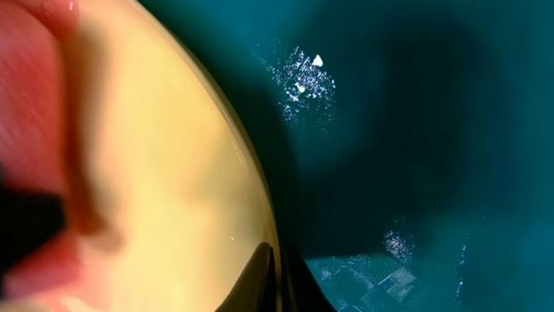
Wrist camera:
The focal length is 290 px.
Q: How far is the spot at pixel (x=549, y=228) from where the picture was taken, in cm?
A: It's about 7.8 cm away.
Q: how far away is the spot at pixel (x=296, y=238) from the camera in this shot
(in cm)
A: Approximately 10.0 cm.
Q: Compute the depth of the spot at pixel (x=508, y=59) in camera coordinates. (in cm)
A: That's 6.8 cm.
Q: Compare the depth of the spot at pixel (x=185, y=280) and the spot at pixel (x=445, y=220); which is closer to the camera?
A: It looks like the spot at pixel (x=445, y=220) is nearer.
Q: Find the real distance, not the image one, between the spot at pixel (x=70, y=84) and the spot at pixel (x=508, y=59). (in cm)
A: Just about 12.6 cm.
